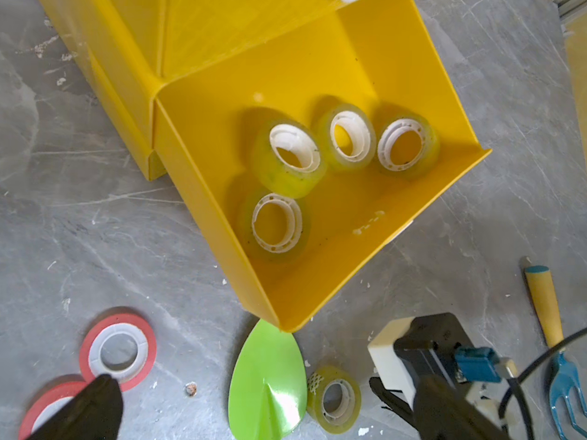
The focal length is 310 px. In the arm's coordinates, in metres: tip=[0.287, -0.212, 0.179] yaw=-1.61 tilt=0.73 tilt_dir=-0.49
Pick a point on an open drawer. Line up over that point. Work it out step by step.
Open drawer: at (394, 53)
Where the gripper would land: (184, 319)
Gap right in the picture ~ 0.133 m
Gap up in the picture ~ 0.187 m
Picture right, in the arm's axes = (cos(yaw), sin(yaw)) = (cos(-1.61), sin(-1.61)) = (-0.039, -0.999)
Picture up, in the arm's axes = (-sin(yaw), cos(yaw)) = (0.999, -0.039)
Move = gap right * picture right + gap up * picture up = 0.133 * (-0.039, -0.999) + 0.187 * (0.999, -0.039) = (0.182, -0.140) m
New position = tip + move = (0.287, -0.212) + (0.182, -0.140) = (0.469, -0.352) m
Length of the move = sqrt(0.182**2 + (-0.140)**2) = 0.230 m
Lined up before the move (within 0.02 m)? 0.230 >= 0.02, so no
